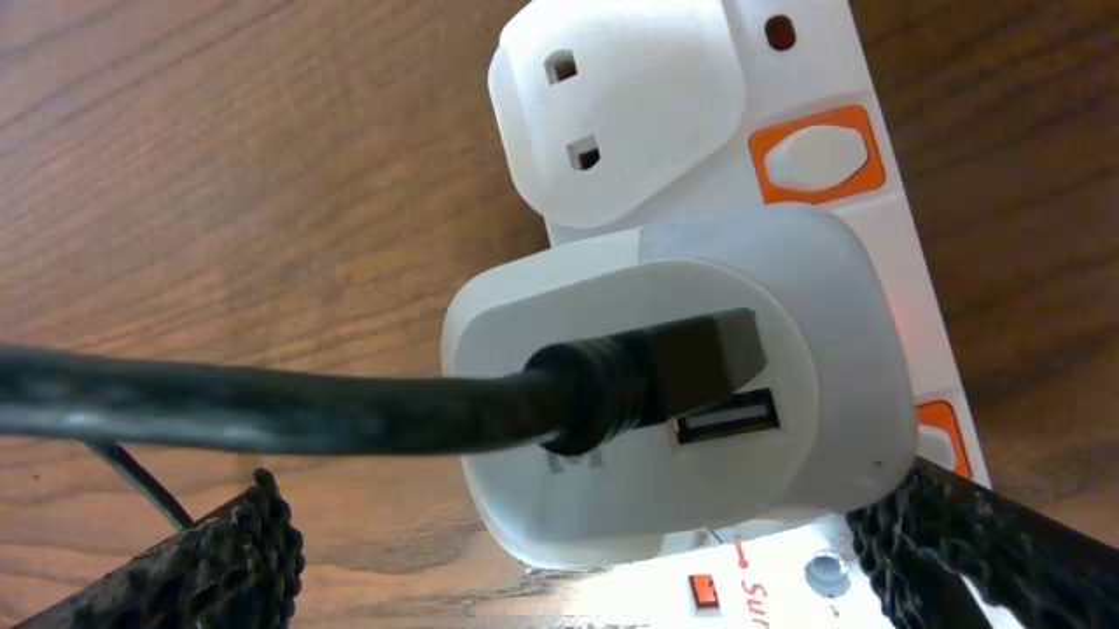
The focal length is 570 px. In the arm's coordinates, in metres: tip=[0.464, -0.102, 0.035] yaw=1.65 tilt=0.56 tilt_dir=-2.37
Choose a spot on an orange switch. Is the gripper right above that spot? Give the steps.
Orange switch: at (705, 596)
Where the gripper would land: (553, 519)
Offset right in the picture ≈ 0.022 m
Offset up in the picture ≈ -0.021 m
Picture right, in the arm's axes = (cos(yaw), sin(yaw)) = (cos(1.65), sin(1.65)) = (-0.079, 0.997)
Picture up, in the arm's axes = (-sin(yaw), cos(yaw)) = (-0.997, -0.079)
Move = offset right × picture right + offset up × picture up = 0.022 × (-0.079, 0.997) + (-0.021) × (-0.997, -0.079) = (0.019, 0.024) m
Goal = tip + move = (0.464, -0.102) + (0.019, 0.024) = (0.483, -0.078) m
Length of the move = √(0.019² + 0.024²) = 0.031 m
Lined up (within 0.02 m)? 0.031 ≥ 0.02, so no
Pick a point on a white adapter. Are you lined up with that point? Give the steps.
White adapter: at (810, 455)
Where the gripper would land: (553, 519)
Offset right in the picture ≈ 0.038 m
Offset up in the picture ≈ 0.017 m
Picture right, in the arm's axes = (cos(yaw), sin(yaw)) = (cos(1.65), sin(1.65)) = (-0.079, 0.997)
Picture up, in the arm's axes = (-sin(yaw), cos(yaw)) = (-0.997, -0.079)
Move = offset right × picture right + offset up × picture up = 0.038 × (-0.079, 0.997) + 0.017 × (-0.997, -0.079) = (-0.020, 0.037) m
Goal = tip + move = (0.464, -0.102) + (-0.020, 0.037) = (0.444, -0.065) m
Length of the move = √((-0.020)² + 0.037²) = 0.042 m
Lined up (within 0.02 m)? 0.042 ≥ 0.02, so no
